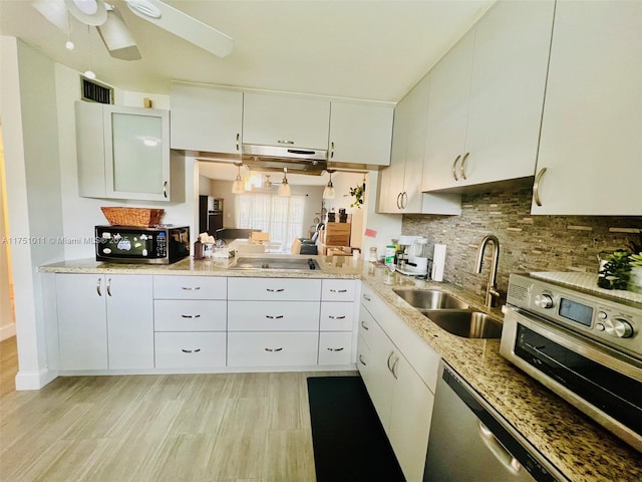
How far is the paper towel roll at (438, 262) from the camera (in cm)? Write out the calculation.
Edges: (440, 243), (436, 282)
Actual size ≈ 28.0 cm
Apparent size = √((440 − 436)² + (282 − 243)²) = 39 px
Focal length ≈ 260 px
Depth = focal length × actual size ÷ apparent size = 260 × 28.0 ÷ 39 = 186.7 cm
